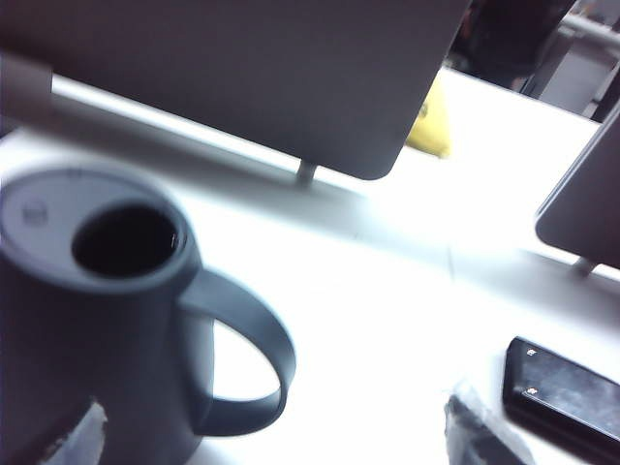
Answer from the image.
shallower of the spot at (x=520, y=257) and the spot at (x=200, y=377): The spot at (x=200, y=377).
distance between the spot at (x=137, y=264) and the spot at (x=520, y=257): 51.6 cm.
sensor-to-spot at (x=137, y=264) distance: 22.4 cm.
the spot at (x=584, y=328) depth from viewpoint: 51.4 cm.
